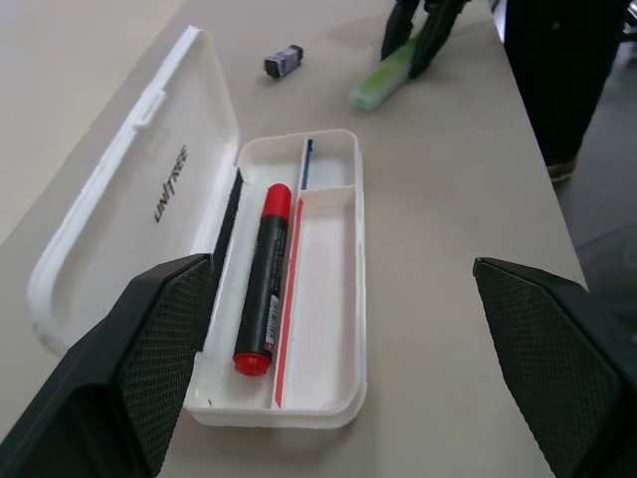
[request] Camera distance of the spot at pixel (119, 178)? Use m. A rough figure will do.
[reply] 0.15
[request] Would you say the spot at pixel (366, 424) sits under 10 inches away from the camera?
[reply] yes
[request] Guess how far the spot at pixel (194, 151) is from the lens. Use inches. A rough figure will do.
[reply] 9
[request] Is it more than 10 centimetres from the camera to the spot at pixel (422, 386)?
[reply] yes
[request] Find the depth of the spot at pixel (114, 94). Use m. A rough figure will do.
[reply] 0.41
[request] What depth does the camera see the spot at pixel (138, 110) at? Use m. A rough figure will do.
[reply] 0.16
